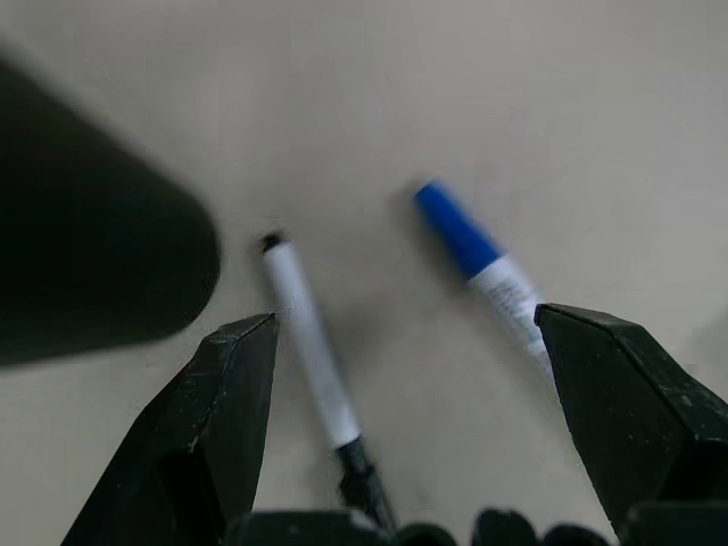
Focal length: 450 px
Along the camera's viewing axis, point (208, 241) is 0.16 m out.
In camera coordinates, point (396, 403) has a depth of 0.16 m.
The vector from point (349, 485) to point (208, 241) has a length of 0.10 m.
